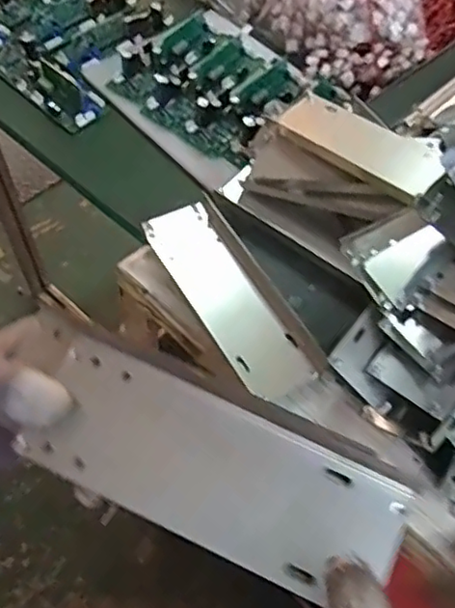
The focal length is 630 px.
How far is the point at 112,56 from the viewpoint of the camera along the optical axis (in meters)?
0.812

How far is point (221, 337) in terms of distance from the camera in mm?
500

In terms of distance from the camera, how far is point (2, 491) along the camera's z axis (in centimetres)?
122.0

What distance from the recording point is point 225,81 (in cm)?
78.1

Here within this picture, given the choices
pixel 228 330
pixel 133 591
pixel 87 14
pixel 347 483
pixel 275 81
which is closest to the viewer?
pixel 347 483

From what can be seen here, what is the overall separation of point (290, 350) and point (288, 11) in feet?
1.788

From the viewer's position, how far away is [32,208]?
63.67 inches

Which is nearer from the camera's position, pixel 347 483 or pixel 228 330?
pixel 347 483

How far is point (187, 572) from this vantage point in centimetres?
113.2

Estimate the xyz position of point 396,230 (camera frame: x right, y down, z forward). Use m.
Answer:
(0.132, -0.058, 0.493)

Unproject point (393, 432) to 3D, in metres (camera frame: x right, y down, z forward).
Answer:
(0.124, 0.096, 0.474)

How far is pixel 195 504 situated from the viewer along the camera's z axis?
0.303 meters

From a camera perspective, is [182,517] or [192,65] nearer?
[182,517]

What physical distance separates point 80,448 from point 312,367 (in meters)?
0.231

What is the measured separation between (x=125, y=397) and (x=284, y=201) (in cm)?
32.3

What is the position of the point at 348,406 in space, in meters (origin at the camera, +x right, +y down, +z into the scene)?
(0.094, 0.079, 0.490)

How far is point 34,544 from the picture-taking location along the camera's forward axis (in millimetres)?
1170

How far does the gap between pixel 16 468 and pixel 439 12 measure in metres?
1.066

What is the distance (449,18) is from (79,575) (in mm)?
1076

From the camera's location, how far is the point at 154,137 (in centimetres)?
74.8

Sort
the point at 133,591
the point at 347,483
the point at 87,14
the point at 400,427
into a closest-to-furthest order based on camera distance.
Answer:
the point at 347,483 → the point at 400,427 → the point at 87,14 → the point at 133,591

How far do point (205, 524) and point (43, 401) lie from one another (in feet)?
0.311

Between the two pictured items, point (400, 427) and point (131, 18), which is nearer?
point (400, 427)
